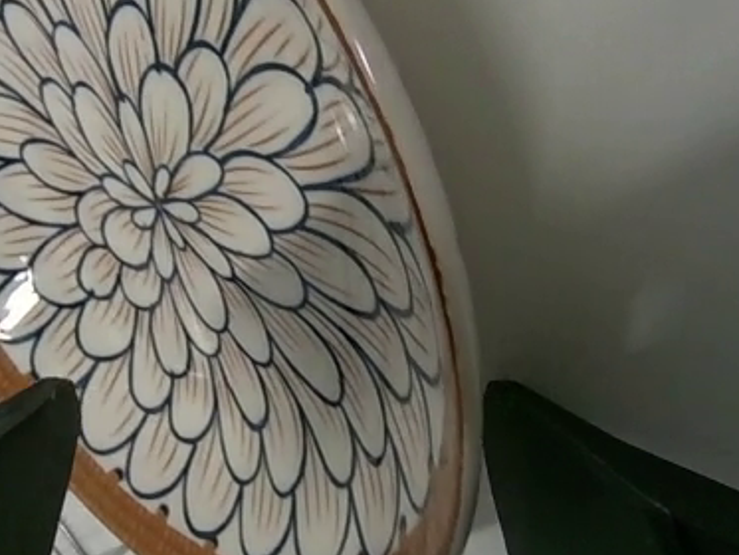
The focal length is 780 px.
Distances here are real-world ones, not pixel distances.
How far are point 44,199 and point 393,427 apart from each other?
12.9 cm

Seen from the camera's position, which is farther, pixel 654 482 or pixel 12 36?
pixel 12 36

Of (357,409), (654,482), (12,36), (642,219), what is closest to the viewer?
(654,482)

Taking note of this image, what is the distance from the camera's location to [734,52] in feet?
0.33

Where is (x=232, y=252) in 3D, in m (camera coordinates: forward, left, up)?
(0.174, 0.031, 0.006)

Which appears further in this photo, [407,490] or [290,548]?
[290,548]

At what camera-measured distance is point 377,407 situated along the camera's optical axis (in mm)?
158

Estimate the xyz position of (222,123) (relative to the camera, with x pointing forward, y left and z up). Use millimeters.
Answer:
(158, 30, 31)

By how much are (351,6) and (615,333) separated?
7.0 centimetres

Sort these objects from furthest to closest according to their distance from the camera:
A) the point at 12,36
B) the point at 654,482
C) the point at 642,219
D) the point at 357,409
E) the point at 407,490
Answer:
the point at 12,36
the point at 357,409
the point at 407,490
the point at 642,219
the point at 654,482

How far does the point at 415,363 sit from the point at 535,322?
2.2cm

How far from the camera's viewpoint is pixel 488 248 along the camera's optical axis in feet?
0.44

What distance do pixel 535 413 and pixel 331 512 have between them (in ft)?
0.22

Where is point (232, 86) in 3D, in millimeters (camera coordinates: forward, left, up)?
(152, 27, 37)

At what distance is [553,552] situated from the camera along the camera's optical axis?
11.5cm

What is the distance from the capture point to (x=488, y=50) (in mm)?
119

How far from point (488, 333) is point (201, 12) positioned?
0.08 meters

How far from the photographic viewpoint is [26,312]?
0.764 ft

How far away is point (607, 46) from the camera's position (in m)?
0.11

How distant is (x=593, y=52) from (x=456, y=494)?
65mm

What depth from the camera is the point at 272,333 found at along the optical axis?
17.8 cm

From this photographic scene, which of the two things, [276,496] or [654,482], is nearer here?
[654,482]

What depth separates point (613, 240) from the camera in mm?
121
